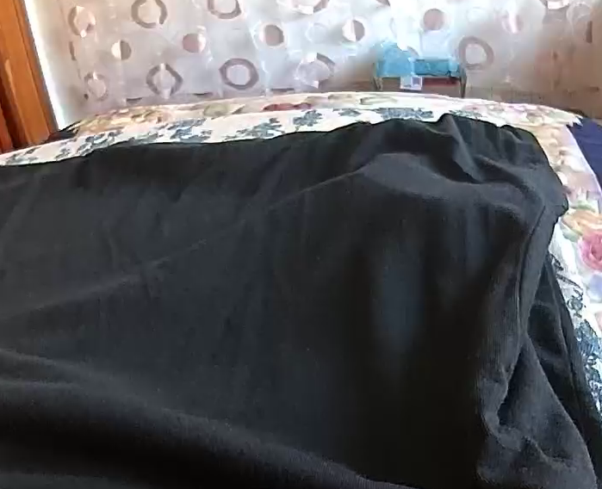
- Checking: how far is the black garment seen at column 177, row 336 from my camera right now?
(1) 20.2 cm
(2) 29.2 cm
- (1)
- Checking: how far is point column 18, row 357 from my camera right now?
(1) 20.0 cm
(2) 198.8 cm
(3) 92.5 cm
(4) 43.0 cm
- (1)
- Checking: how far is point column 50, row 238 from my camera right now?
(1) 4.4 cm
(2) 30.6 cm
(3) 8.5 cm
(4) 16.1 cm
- (2)
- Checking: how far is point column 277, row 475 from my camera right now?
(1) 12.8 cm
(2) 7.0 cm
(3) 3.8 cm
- (1)
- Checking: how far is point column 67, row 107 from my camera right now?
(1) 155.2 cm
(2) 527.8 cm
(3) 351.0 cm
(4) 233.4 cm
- (4)
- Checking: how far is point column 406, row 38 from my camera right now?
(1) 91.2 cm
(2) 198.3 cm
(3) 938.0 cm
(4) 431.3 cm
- (2)
